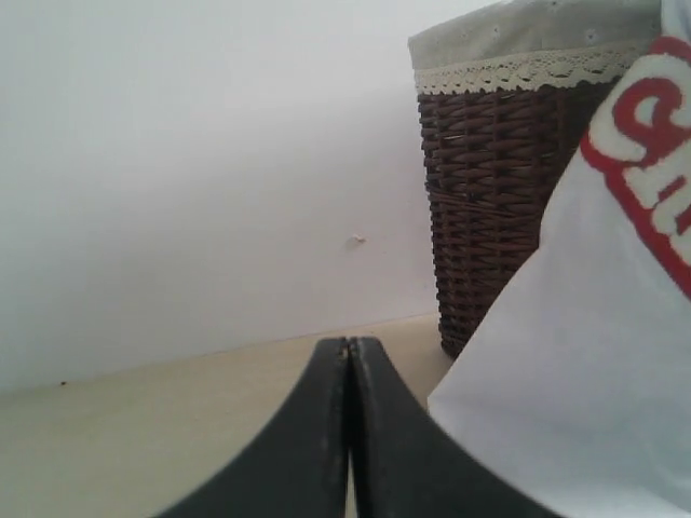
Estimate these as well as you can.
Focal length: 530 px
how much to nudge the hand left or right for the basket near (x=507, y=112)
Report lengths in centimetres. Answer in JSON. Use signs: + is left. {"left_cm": -13.4}
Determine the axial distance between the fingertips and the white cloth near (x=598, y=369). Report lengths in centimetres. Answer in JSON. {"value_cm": 13.3}
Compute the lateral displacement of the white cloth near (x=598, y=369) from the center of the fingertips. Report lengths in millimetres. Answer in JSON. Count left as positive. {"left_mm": -129}
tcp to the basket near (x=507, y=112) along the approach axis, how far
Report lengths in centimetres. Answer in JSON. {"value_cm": 34.7}
